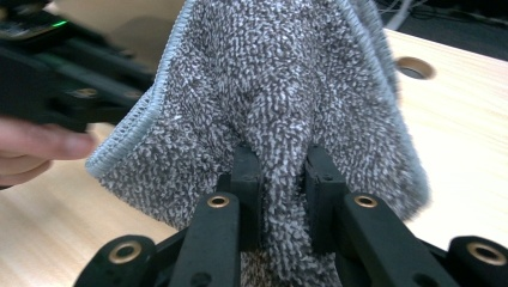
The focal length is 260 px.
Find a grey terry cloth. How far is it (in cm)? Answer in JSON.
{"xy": [282, 90], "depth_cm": 8.7}
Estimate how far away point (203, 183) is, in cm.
9.6
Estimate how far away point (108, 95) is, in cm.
12.2
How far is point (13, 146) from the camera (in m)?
0.140
